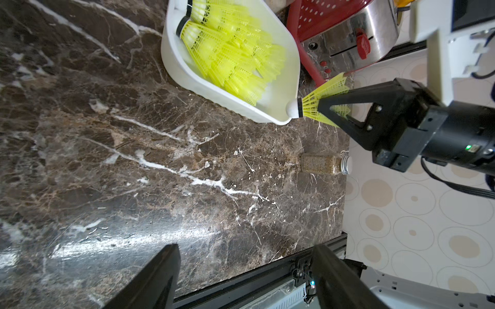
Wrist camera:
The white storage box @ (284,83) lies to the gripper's right.
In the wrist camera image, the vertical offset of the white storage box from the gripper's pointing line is 49 mm up.
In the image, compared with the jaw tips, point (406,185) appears higher.
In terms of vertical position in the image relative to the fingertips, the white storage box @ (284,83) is further up.
